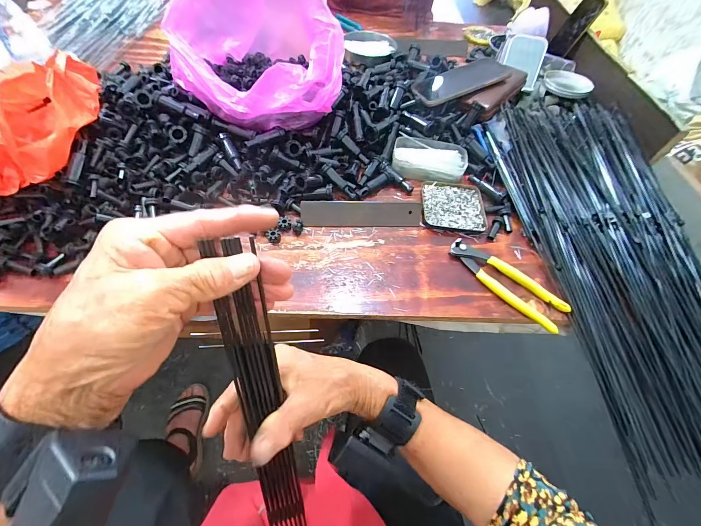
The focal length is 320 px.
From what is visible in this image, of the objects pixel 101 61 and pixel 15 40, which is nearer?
pixel 15 40

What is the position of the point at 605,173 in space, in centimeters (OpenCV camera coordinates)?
(38.2, -13.4, 48.2)

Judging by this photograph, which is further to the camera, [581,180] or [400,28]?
[400,28]

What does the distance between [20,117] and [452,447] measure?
2.138 feet

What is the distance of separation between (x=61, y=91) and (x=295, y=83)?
29.6cm

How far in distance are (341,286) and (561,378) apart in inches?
32.47

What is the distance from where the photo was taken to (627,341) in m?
0.395

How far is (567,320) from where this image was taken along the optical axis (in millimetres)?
419

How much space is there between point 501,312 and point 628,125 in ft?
1.288

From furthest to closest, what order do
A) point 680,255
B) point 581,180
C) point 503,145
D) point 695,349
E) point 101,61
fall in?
1. point 101,61
2. point 503,145
3. point 581,180
4. point 680,255
5. point 695,349

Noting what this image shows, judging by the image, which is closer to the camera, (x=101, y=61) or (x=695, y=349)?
(x=695, y=349)

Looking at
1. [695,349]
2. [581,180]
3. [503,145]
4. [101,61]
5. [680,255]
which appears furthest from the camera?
[101,61]

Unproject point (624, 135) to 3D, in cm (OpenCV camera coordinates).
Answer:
(43.2, -20.0, 50.6)

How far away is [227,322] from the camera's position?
22.4 cm

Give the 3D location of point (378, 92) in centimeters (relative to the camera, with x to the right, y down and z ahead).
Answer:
(4.9, -29.8, 56.4)

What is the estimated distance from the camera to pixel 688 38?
1495 millimetres

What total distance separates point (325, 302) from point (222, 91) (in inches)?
13.04

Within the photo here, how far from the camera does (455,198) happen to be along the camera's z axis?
1.680ft

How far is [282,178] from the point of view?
1.652 feet

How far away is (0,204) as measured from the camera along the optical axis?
0.428 metres

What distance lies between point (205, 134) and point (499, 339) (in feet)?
3.255

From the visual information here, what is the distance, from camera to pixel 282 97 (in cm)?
45.7

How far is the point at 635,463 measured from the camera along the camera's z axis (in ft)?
3.020
